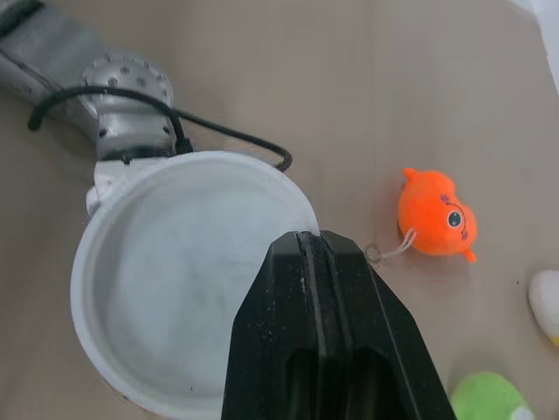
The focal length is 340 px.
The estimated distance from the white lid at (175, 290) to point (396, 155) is 34 centimetres.
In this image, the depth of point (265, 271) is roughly 7 centimetres.
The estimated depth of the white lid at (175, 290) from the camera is 10 centimetres.
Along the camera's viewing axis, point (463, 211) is 31 centimetres out.
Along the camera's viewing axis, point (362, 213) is 34 centimetres out.
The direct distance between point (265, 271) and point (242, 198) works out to 4 centimetres.
